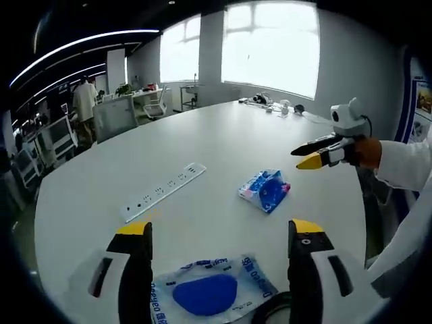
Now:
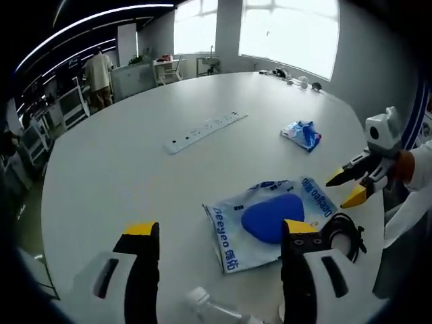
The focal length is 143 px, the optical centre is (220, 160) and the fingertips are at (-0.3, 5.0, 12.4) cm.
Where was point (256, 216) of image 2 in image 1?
[187, 292]
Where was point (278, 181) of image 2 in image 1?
[215, 260]
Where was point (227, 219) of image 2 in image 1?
[160, 291]
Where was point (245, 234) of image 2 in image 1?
[176, 305]
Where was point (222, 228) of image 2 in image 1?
[154, 298]
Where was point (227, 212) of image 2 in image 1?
[160, 286]
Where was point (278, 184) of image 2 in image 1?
[214, 264]
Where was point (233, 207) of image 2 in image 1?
[166, 283]
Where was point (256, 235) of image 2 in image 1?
[186, 308]
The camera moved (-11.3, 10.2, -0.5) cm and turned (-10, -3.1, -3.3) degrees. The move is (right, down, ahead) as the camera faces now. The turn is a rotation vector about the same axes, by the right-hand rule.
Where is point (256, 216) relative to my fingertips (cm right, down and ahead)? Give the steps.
In image 1: (187, 292)
Lens distortion: too large to triangulate
Estimated depth: about 19.4 cm
Right of the camera: about 5.3 cm
Down from the camera: about 8.2 cm
Offset = (right, down, depth) - fingertips = (5.3, 8.2, 19.4) - (-0.3, 5.0, 12.4) = (5.6, 3.2, 7.0) cm
Between the fingers? no
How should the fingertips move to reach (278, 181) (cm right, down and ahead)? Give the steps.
In image 1: (215, 260)
Lens distortion: too large to triangulate
Estimated depth: about 24.6 cm
Right of the camera: about 10.7 cm
Down from the camera: about 3.9 cm
Offset = (right, down, depth) - fingertips = (10.7, 3.9, 24.6) - (-0.3, 5.0, 12.4) = (11.0, -1.1, 12.2) cm
Between the fingers? no
